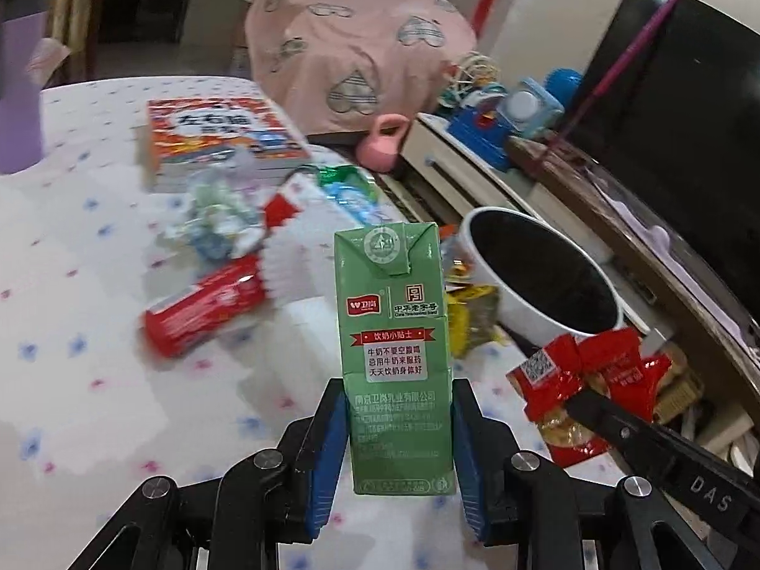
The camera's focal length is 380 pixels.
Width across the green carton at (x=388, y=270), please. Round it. 3 centimetres
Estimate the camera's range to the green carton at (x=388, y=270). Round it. 11 centimetres
